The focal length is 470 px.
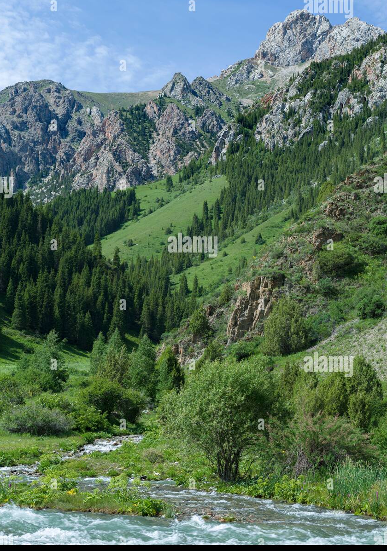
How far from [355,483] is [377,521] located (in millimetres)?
2593

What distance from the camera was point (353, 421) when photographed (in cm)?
3045

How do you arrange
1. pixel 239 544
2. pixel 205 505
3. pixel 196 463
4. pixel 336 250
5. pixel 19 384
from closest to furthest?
pixel 239 544
pixel 205 505
pixel 196 463
pixel 19 384
pixel 336 250

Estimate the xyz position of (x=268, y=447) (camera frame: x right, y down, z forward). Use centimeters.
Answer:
(437, 1005, 2743)

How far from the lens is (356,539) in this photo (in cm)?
1782

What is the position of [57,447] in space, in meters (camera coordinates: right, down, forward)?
(-11.52, 14.57, 39.76)

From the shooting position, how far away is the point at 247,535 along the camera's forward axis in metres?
18.4

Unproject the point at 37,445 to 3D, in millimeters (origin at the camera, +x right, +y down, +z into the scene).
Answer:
(-13004, 14165, 39064)

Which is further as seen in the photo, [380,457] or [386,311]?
[386,311]

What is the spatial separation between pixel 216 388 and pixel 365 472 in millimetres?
8951

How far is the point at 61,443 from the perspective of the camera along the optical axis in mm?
40951

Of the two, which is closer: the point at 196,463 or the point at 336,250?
the point at 196,463

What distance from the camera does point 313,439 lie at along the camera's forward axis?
26.4 m

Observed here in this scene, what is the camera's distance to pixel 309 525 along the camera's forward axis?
19.8 metres

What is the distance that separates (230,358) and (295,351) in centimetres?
2688

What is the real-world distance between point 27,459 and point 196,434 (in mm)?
14261

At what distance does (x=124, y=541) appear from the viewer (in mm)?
17669

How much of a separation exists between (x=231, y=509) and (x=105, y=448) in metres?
21.9

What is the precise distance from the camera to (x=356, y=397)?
1373 inches

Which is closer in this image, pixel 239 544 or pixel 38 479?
pixel 239 544

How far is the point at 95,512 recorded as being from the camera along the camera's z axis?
21.7m

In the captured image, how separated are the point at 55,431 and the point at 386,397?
31.4 meters

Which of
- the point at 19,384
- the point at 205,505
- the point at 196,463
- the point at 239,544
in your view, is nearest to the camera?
the point at 239,544
